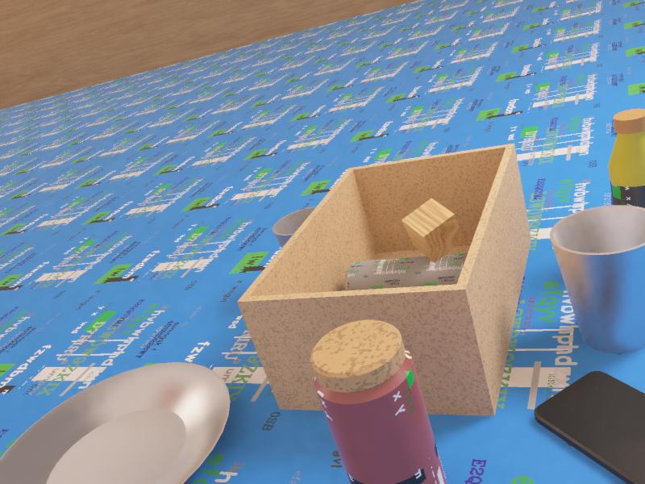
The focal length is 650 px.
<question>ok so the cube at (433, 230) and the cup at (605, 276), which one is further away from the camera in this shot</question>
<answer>cube</answer>
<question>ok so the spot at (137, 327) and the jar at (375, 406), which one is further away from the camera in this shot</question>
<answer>spot at (137, 327)</answer>
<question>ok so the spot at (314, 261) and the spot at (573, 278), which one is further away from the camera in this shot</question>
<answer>spot at (314, 261)</answer>
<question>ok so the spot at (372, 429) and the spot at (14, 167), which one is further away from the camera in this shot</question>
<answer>spot at (14, 167)</answer>
